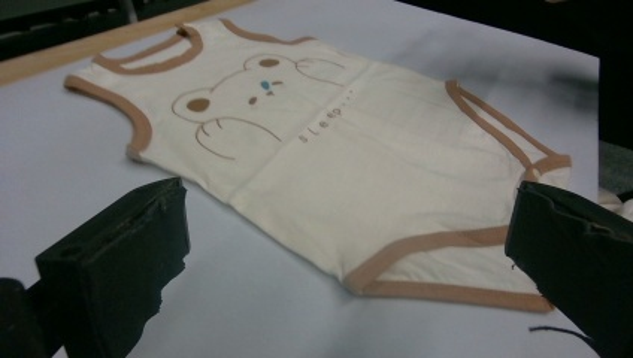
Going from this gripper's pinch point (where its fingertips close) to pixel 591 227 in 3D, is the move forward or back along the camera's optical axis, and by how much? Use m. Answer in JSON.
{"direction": "back", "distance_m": 0.049}

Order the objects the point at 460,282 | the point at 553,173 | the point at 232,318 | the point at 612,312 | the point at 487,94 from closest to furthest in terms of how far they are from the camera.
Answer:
the point at 612,312
the point at 232,318
the point at 460,282
the point at 553,173
the point at 487,94

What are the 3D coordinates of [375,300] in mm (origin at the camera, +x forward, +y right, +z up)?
(185, 34, -69)

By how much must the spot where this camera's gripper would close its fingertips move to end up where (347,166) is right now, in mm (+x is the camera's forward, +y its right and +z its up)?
(146, 15, 18)

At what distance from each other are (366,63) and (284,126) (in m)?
0.164

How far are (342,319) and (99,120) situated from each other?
0.858 feet

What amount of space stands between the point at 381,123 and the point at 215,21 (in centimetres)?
28.2

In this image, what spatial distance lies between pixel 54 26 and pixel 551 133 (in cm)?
235.2

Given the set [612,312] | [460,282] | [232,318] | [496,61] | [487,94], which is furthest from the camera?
[496,61]

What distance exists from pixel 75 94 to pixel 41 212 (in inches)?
5.83

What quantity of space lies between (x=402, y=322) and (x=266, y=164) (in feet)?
0.481

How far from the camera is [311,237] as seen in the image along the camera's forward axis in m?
0.209

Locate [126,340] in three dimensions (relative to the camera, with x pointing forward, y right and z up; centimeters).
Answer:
(6.3, -3.8, -3.2)

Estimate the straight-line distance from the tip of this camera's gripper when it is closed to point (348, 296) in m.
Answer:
0.094

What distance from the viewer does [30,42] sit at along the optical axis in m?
1.635

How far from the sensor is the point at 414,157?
0.274m

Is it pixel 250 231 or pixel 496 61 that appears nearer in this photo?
pixel 250 231

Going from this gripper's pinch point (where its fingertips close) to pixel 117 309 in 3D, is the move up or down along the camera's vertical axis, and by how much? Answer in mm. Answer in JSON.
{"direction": "down", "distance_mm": 17}

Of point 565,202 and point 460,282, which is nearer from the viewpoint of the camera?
point 565,202

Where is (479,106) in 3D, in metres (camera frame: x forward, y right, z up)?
(0.343, 0.174, 0.078)

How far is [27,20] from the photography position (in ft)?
5.397

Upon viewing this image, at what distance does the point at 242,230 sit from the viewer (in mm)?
211

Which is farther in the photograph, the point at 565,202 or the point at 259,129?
the point at 259,129

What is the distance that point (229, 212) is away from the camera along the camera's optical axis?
22.0 cm

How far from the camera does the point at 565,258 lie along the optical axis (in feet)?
0.229

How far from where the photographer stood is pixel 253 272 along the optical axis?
0.191 meters

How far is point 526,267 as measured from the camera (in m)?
0.080
